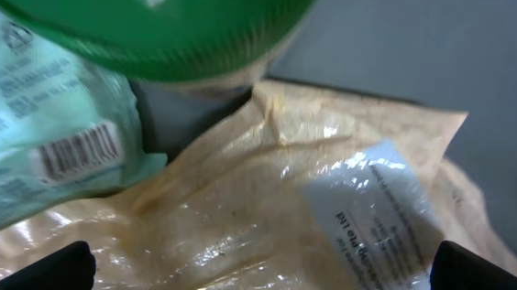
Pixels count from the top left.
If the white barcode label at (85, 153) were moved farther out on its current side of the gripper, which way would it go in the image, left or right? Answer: Left
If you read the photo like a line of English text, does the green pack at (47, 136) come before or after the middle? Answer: Before
